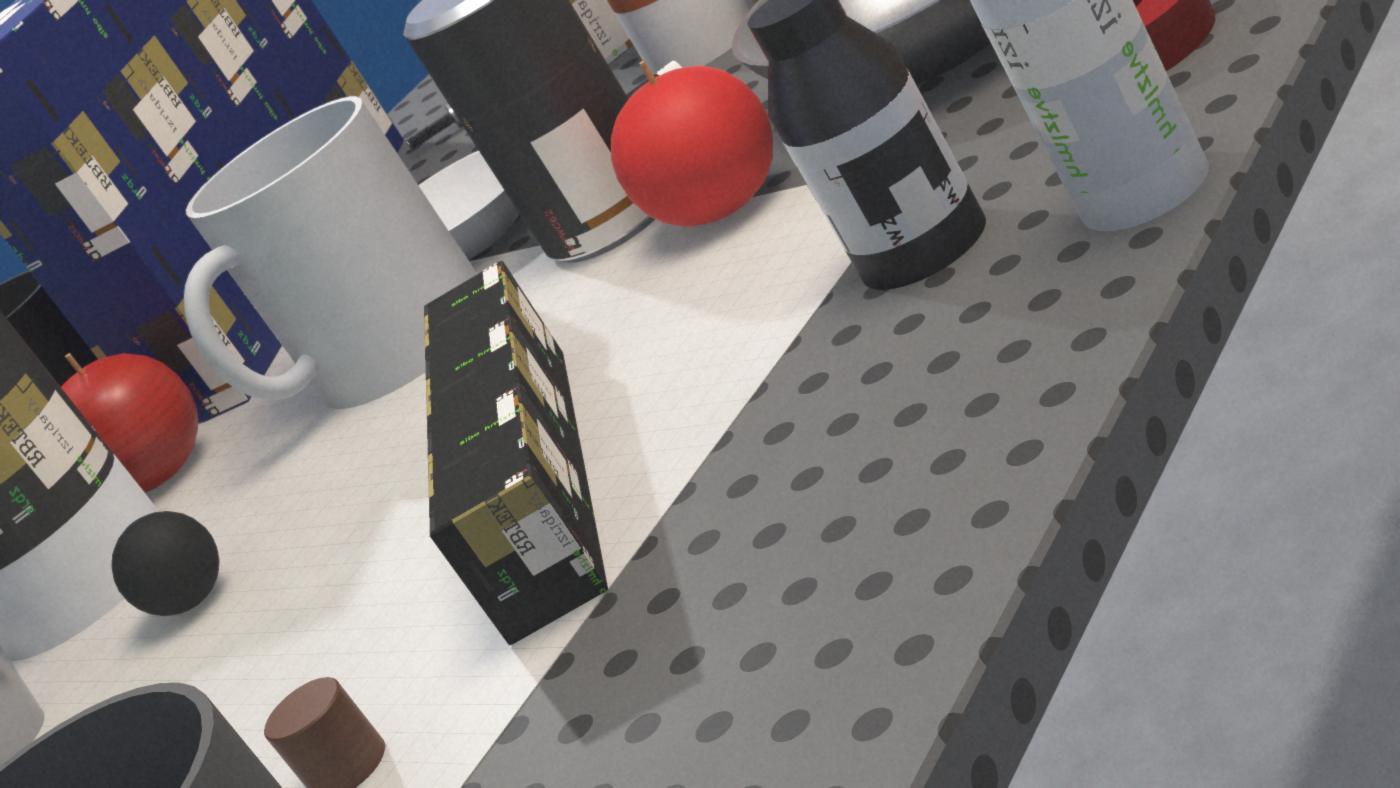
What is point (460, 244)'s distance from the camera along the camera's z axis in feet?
3.031

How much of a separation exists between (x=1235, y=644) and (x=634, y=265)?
78.3 cm

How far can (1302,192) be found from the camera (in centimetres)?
193.5

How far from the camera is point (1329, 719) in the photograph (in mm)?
1346

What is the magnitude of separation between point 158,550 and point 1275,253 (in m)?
1.349

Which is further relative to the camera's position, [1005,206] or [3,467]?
[3,467]

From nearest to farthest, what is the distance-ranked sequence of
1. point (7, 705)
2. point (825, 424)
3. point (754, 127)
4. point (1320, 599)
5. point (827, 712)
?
point (827, 712) → point (825, 424) → point (7, 705) → point (754, 127) → point (1320, 599)

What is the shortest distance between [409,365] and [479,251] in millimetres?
107

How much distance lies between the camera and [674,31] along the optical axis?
1.001 metres

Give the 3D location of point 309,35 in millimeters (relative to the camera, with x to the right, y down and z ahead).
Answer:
(-218, -200, 1132)

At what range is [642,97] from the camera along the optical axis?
802mm

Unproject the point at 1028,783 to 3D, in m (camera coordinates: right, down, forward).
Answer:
(0.235, 0.278, 1.448)

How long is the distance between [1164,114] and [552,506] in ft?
0.732

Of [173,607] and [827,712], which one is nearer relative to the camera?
[827,712]

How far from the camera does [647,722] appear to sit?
1.798 ft

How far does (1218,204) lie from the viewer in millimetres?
620

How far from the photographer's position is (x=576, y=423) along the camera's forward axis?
28.72 inches
